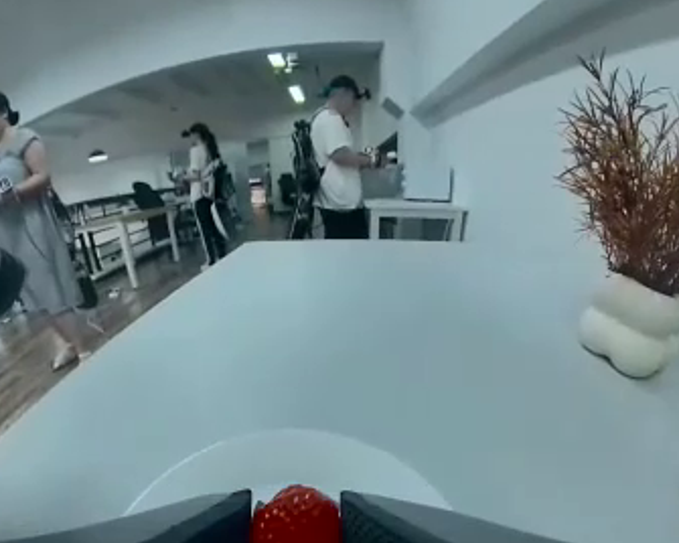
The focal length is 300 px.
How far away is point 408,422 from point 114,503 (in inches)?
6.87

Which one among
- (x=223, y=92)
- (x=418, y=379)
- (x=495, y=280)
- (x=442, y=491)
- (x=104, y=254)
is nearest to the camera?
(x=442, y=491)

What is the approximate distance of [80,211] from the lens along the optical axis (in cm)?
284.5

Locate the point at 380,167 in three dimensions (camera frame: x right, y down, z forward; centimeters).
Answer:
(27.2, -69.5, 208.6)

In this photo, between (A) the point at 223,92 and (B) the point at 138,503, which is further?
(A) the point at 223,92

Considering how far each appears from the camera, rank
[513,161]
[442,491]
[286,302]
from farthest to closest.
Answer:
[513,161]
[286,302]
[442,491]

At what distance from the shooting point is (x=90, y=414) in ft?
0.525

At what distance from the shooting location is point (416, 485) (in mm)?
116

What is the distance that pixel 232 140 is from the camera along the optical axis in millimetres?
4196

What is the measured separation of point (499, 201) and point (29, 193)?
7.551 feet

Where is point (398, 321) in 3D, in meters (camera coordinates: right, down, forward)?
(0.062, 0.050, 0.317)

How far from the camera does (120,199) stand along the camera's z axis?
3469 mm

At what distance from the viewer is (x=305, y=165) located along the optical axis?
1.936 m

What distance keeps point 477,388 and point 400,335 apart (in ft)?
0.307

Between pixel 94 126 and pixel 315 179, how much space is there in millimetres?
3760

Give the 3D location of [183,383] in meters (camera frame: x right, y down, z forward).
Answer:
(-0.119, 0.082, 0.203)

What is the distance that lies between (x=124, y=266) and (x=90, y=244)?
70.6cm

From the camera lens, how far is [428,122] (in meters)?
2.485

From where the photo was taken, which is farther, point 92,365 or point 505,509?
point 92,365

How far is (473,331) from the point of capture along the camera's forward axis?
29.7 centimetres

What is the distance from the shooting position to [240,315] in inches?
13.11

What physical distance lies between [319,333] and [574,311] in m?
0.336

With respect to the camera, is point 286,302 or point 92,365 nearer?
point 92,365
